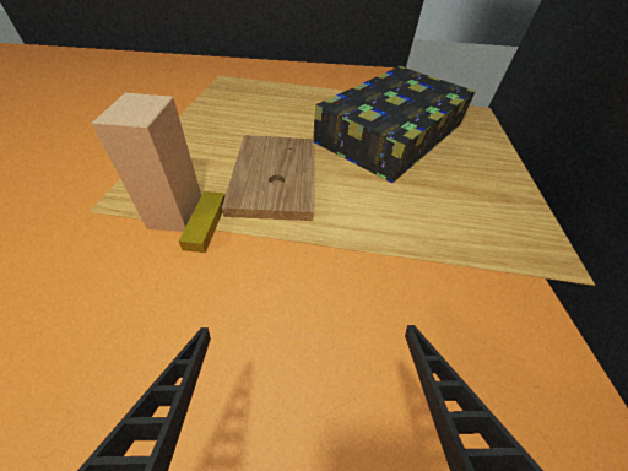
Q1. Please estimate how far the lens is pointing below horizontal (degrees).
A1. approximately 48 deg

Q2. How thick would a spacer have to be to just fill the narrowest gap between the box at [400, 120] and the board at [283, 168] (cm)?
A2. approximately 1.0 centimetres

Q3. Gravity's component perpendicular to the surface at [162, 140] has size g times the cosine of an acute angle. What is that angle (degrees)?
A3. approximately 90 deg

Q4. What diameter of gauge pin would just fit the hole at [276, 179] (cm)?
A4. approximately 1.9 centimetres

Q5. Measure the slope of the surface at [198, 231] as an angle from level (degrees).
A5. approximately 0 deg

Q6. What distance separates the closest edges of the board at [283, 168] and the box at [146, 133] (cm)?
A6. approximately 3.0 centimetres

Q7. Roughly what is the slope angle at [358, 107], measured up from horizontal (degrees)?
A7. approximately 0 deg

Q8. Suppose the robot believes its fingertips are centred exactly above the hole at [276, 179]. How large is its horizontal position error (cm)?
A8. approximately 22.9 centimetres

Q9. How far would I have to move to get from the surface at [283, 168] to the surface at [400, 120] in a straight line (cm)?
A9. approximately 16.2 centimetres

